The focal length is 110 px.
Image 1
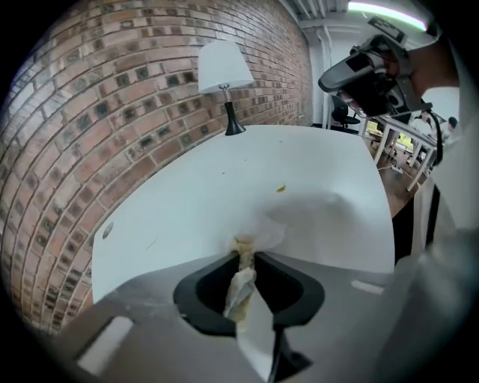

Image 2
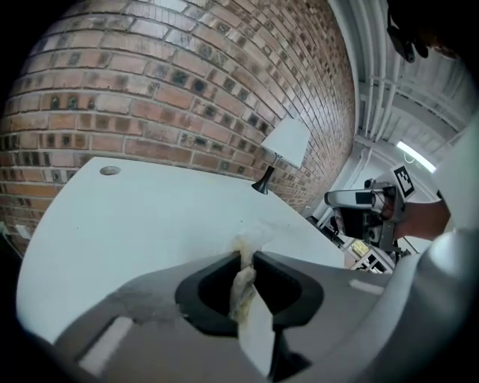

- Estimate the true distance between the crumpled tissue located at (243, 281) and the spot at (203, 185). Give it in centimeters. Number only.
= 32.1
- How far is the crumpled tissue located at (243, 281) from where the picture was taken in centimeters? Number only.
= 9.2
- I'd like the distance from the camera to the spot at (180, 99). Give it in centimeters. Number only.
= 26.3
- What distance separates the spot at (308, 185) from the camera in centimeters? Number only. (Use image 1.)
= 16.7
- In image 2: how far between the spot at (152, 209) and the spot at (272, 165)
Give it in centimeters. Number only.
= 51.8
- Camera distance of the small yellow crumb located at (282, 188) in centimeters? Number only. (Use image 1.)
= 17.4
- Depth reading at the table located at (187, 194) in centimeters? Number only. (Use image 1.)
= 21.7
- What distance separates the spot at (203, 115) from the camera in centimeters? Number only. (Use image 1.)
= 43.2
